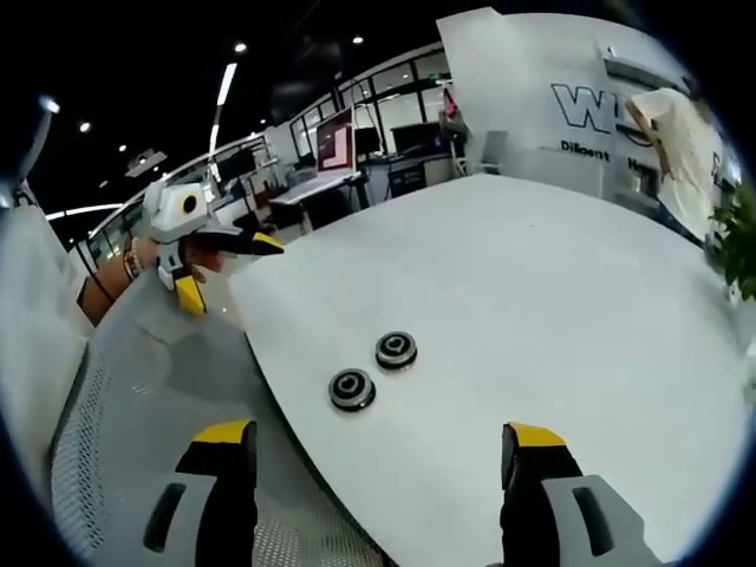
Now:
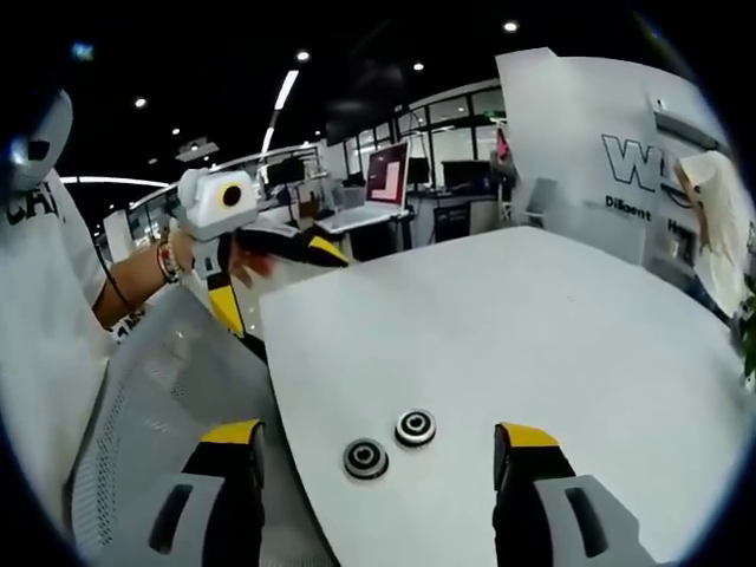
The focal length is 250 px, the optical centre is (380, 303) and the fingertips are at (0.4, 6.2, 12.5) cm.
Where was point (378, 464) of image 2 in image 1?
[363, 392]
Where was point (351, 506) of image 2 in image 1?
[343, 442]
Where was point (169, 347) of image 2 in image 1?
[143, 326]
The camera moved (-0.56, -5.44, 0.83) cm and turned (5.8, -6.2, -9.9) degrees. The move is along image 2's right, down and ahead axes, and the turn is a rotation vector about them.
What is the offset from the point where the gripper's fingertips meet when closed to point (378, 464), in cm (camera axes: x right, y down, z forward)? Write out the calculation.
Match in image 1: (363, 392)
Lens distortion: too large to triangulate
Depth by eye ≈ 20.0 cm
Right of the camera ≈ -0.2 cm
Down from the camera ≈ 15.2 cm
From the fingertips = (right, down, depth) - fingertips = (-0.2, 15.2, 20.0) - (0.4, 6.2, 12.5) = (-0.6, 9.0, 7.5) cm
Between the fingers? no
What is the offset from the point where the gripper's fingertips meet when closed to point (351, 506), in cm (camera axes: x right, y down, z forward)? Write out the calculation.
Match in image 1: (343, 442)
Lens distortion: too large to triangulate
Depth by eye ≈ 17.6 cm
Right of the camera ≈ -2.7 cm
Down from the camera ≈ 19.0 cm
From the fingertips = (right, down, depth) - fingertips = (-2.7, 19.0, 17.6) - (0.4, 6.2, 12.5) = (-3.1, 12.8, 5.1) cm
Between the fingers? no
